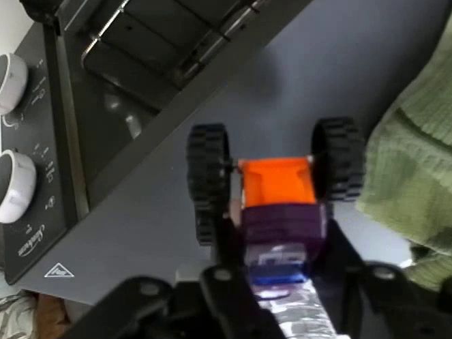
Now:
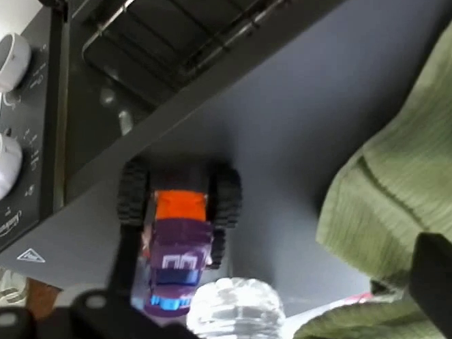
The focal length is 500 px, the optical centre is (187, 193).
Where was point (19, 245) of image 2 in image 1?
[46, 261]
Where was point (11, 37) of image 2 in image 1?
[5, 57]
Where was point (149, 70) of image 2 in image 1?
[149, 72]
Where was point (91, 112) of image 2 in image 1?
[99, 119]
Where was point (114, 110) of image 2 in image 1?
[121, 114]
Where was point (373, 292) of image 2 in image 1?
[417, 259]
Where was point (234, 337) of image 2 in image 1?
[283, 325]
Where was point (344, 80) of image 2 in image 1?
[376, 27]
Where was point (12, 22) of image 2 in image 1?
[1, 47]
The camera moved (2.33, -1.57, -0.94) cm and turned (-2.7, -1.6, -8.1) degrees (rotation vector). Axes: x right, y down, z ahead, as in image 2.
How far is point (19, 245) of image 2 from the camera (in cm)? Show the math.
In image 1: (46, 261)
Lens distortion: small
With the camera's turn undone = (46, 261) rotated by (2.7, 1.6, 8.1) degrees = (55, 218)
Shift in x = 55 - 19 = 36 px
Pixels from centre = 55 - 187 = -132 px
Depth = (focal length * move right - pixels from centre * move ahead) / shift = (500 * 2.33 - (-132) * (-0.94)) / 36 = (1165 - 124.08) / 36 = 1040.92 / 36 = 28.9 cm
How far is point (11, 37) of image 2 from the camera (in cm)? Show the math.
In image 1: (5, 57)
Lens distortion: small
With the camera's turn undone = (5, 57) rotated by (2.7, 1.6, 8.1) degrees = (41, 9)
Shift in x = 41 - 11 = 30 px
Pixels from centre = 41 - 187 = -146 px
Depth = (focal length * move right - pixels from centre * move ahead) / shift = (500 * 2.33 - (-146) * (-0.94)) / 30 = (1165 - 137.24) / 30 = 1027.76 / 30 = 34.3 cm
